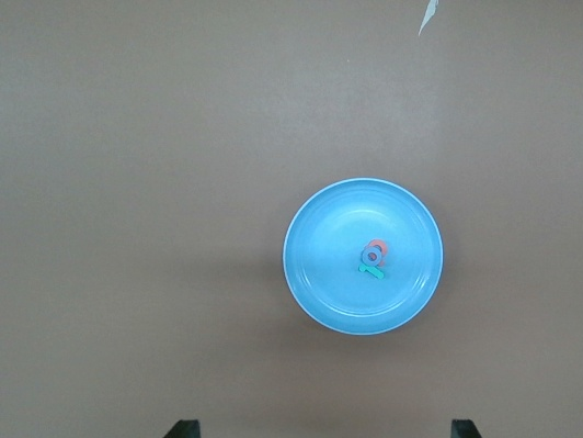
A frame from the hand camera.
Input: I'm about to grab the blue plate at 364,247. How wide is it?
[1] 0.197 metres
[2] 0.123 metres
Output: 1
